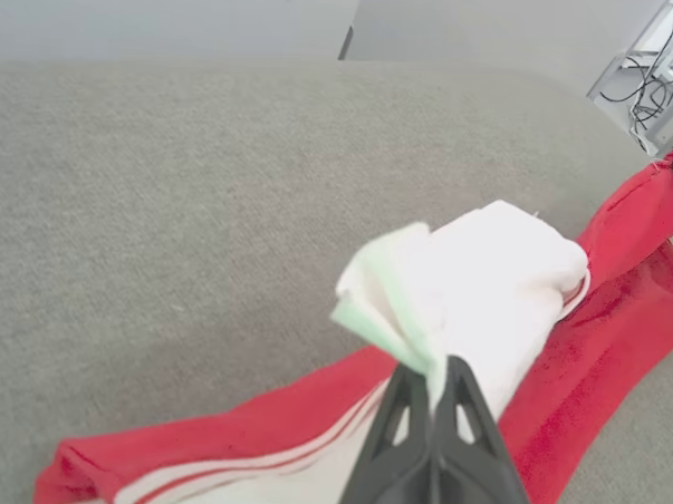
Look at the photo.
closest to cam between point (37,273) and point (83,126)?
point (37,273)

Report the depth difference of point (344,154) with respect to point (276,296). Answer in inches.
3.7

What is the depth value of point (272,234) in inches?
11.6

If I drew a straight line from point (276,296) to point (272,234), how long would it be in inches?
1.5

Range to point (643,459) in inches?
11.4

Is distance camera to point (535,52) smaller than 80 inches?
Yes

How far are point (344,154) and point (535,52) from each other in inches?
36.4

how far point (37,273) from point (643,459)
Answer in inches.
12.8

